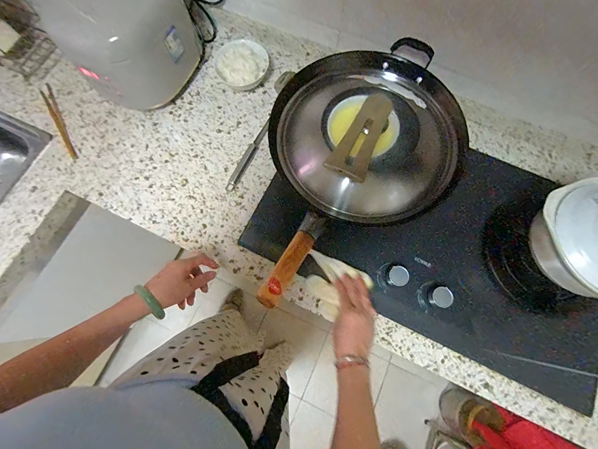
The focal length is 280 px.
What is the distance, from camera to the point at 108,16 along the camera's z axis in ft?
2.074

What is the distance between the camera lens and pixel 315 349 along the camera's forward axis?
1328 millimetres

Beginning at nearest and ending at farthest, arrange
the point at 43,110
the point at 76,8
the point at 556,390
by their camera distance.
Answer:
the point at 556,390 < the point at 76,8 < the point at 43,110

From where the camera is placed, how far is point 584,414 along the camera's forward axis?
52.7 cm

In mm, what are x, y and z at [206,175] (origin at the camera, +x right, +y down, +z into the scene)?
(-216, -113, 660)

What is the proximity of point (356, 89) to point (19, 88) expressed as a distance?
0.847 meters

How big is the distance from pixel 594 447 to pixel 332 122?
2.471 ft

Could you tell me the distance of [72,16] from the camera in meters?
0.607

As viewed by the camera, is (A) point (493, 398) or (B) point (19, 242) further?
(B) point (19, 242)

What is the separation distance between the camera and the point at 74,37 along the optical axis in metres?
0.652

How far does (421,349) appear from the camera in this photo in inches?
21.86

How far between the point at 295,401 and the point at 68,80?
4.494 feet

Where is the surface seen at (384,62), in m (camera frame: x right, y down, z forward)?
(0.170, -0.321, 0.564)

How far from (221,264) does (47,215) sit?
40.5 cm

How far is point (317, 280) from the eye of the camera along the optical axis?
581mm

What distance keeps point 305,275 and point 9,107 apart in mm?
832

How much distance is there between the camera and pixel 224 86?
738mm

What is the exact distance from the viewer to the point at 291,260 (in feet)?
1.373

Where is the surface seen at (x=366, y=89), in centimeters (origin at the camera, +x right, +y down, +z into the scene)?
(12.3, -24.7, 51.9)

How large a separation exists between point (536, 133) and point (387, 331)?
58.7 centimetres

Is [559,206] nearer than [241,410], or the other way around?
[241,410]

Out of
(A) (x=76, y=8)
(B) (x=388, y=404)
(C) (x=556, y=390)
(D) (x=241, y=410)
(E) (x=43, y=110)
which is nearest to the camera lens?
(D) (x=241, y=410)

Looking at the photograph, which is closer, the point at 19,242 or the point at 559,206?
the point at 559,206
